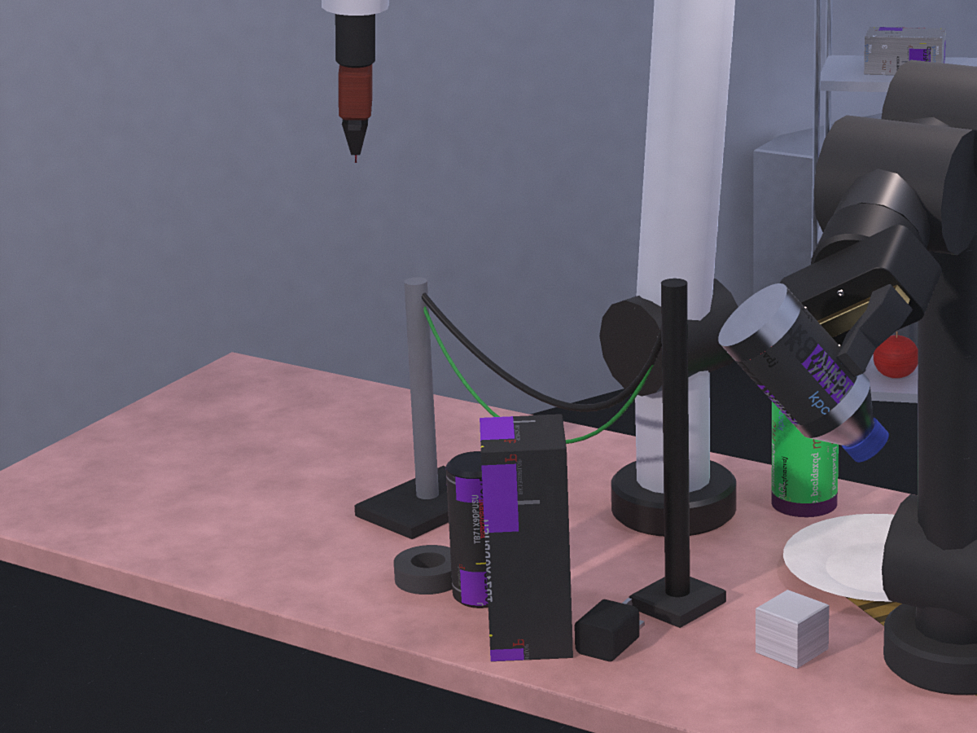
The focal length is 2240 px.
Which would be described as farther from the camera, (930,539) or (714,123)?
(714,123)

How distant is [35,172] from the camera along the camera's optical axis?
389.2 centimetres

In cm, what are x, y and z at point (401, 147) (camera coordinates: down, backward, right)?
(-41.8, -426.0, -16.5)

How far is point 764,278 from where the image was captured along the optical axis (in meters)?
4.73

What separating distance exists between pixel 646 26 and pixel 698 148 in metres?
2.53

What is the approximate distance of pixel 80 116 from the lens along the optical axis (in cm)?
390.4

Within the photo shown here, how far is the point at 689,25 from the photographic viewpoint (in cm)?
194.3

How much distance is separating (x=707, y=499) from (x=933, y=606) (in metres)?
0.33

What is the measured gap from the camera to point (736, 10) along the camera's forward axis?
180.13 inches

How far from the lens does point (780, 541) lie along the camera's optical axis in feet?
6.92

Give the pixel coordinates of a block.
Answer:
(792, 629)

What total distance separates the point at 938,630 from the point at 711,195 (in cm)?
44.7

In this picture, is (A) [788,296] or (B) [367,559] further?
(B) [367,559]

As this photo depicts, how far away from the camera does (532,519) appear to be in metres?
1.87

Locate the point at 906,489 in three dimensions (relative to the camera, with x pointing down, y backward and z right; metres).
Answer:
(0.230, -4.196, 0.784)

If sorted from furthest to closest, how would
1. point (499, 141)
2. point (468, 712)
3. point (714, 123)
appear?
point (499, 141) → point (468, 712) → point (714, 123)

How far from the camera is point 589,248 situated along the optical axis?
4.56m

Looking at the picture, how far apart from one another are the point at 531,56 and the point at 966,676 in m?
2.69
